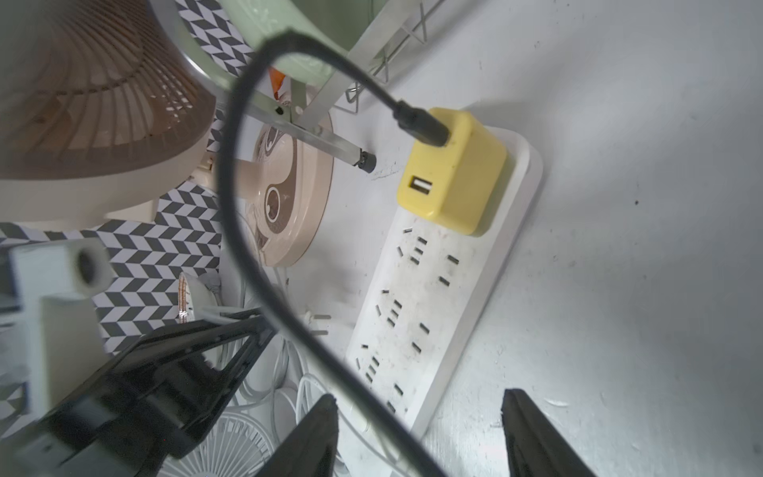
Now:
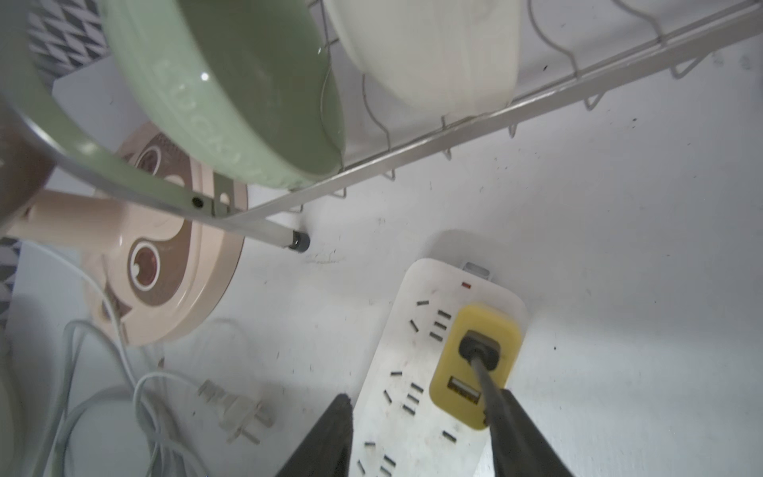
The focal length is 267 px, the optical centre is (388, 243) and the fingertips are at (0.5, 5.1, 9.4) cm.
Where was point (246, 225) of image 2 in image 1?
[322, 139]
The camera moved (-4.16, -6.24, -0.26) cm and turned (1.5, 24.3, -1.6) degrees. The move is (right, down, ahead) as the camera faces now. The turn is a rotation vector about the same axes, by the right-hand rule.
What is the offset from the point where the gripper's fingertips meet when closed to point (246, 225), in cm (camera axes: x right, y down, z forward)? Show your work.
Match in image 1: (322, 139)
Lens distortion: small
Corrected for the turn = (322, 139) rotated by (-1.5, -24.3, 1.6) degrees = (184, 120)
Shift in y = 120 - 225 = -105 px
Pixels from centre = 120 - 243 = -123 px
Depth = (focal length * move down - pixels from centre * move ahead) / shift = (267 * (-6.24) - (-123) * (-0.26)) / (-105) = (-1666.08 - 31.98) / (-105) = -1698.06 / (-105) = 16.2 cm
Right of the camera = (x - centre x) * depth / focal length = (246 - 388) * 16.2 / 267 = -8.6 cm
Down from the camera = (y - centre y) * depth / focal length = (225 - 243) * 16.2 / 267 = -1.1 cm
From the fingertips = (right, down, depth) - fingertips = (-8.6, -1.1, 16.2) - (0.5, 5.1, 9.4) = (-9.1, -6.2, 6.8) cm
Between the fingers? no
